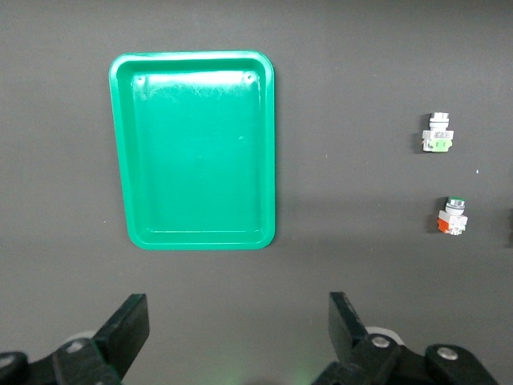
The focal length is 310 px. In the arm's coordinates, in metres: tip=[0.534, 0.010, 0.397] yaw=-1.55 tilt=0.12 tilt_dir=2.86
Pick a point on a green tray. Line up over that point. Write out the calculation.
Green tray: at (193, 111)
Where the gripper would land: (261, 184)
Gap right in the picture ~ -0.114 m
Gap up in the picture ~ 0.128 m
Picture right, in the arm's axes = (cos(yaw), sin(yaw)) = (cos(-1.55), sin(-1.55)) = (0.021, -1.000)
Picture up, in the arm's axes = (-sin(yaw), cos(yaw)) = (1.000, 0.021)
Move = gap right * picture right + gap up * picture up = -0.114 * (0.021, -1.000) + 0.128 * (1.000, 0.021) = (0.126, 0.117) m
Target = tip + move = (0.534, 0.010) + (0.126, 0.117) = (0.660, 0.127) m
Length of the move = sqrt(0.126**2 + 0.117**2) = 0.172 m
Lined up already (within 0.02 m)? 0.172 >= 0.02, so no
